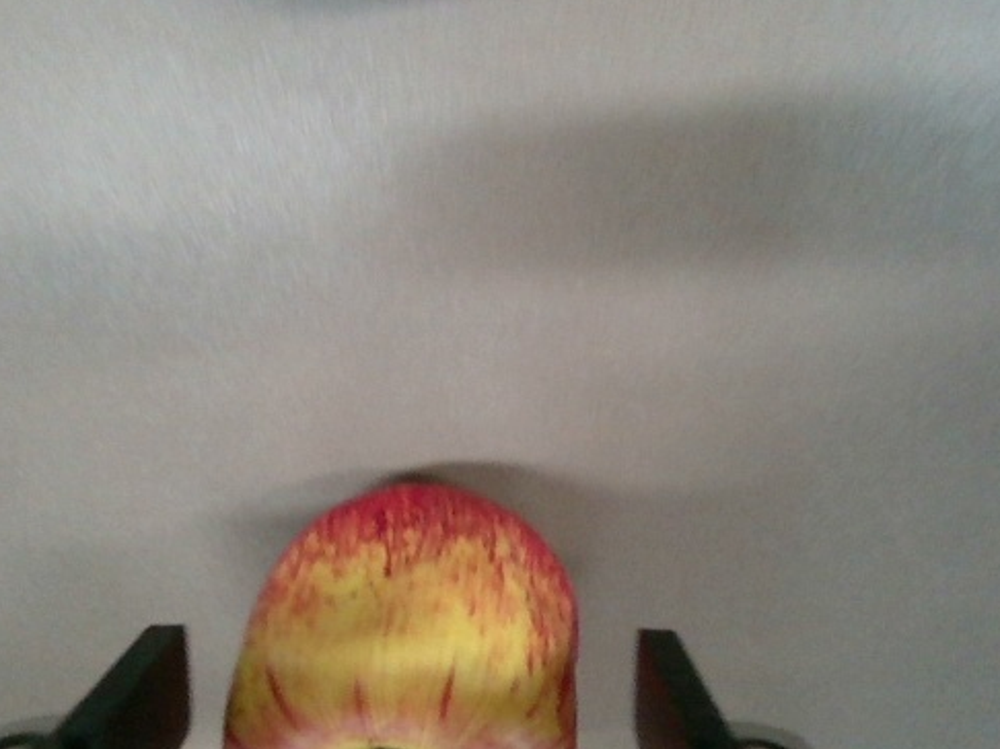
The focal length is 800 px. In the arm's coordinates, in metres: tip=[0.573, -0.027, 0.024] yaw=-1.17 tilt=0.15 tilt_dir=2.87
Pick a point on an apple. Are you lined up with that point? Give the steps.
Apple: at (398, 688)
Spot straight below the gripper: (411, 676)
Offset right in the picture ≈ 0.005 m
Offset up in the picture ≈ 0.021 m
Picture right, in the arm's axes = (cos(yaw), sin(yaw)) = (cos(-1.17), sin(-1.17)) = (0.390, -0.921)
Picture up, in the arm's axes = (-sin(yaw), cos(yaw)) = (0.921, 0.390)
Move = offset right × picture right + offset up × picture up = 0.005 × (0.390, -0.921) + 0.021 × (0.921, 0.390) = (0.021, 0.004) m
New position = tip + move = (0.573, -0.027) + (0.021, 0.004) = (0.594, -0.023) m
Distance to move = √(0.021² + 0.004²) = 0.021 m
Lined up (within 0.02 m)? 0.021 ≥ 0.02, so no
